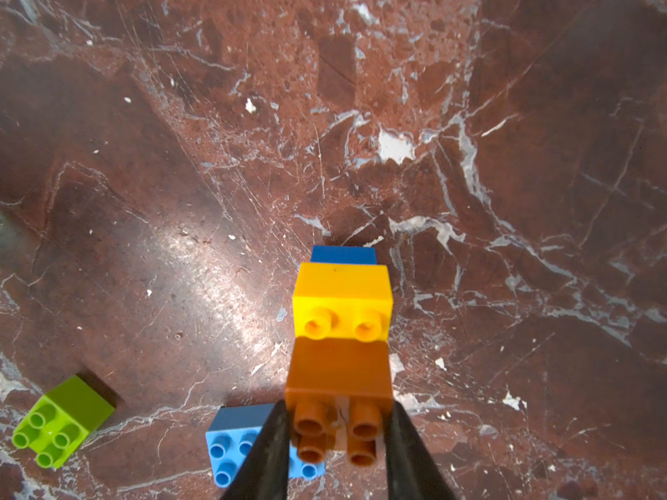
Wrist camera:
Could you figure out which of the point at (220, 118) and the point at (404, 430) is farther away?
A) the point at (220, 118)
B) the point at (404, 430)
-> A)
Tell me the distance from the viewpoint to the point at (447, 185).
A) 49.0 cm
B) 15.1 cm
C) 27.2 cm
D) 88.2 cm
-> B)
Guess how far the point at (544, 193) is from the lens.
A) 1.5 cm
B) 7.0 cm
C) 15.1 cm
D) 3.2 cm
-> C)
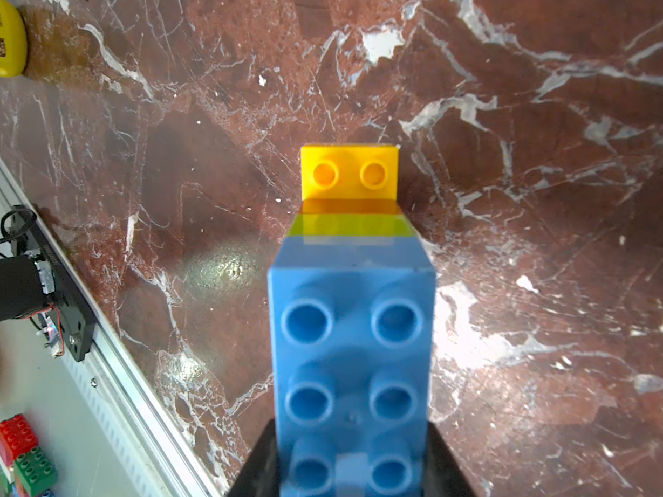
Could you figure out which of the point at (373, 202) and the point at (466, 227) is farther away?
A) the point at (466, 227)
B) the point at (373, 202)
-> A)
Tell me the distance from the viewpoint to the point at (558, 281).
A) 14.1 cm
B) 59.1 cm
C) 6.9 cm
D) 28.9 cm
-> A)
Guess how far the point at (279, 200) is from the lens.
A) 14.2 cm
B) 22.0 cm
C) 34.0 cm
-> B)
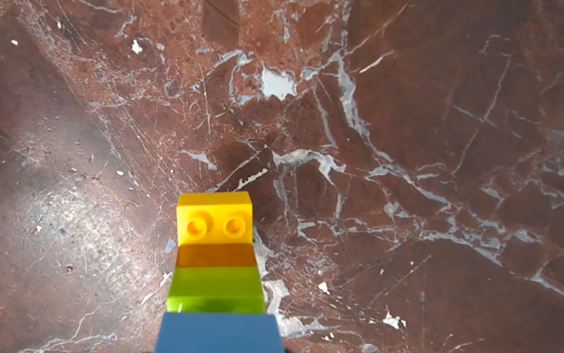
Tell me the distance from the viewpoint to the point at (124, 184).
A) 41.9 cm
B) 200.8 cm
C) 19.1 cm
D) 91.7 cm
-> C)
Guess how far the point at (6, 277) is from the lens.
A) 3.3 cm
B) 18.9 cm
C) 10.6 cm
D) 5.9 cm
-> B)
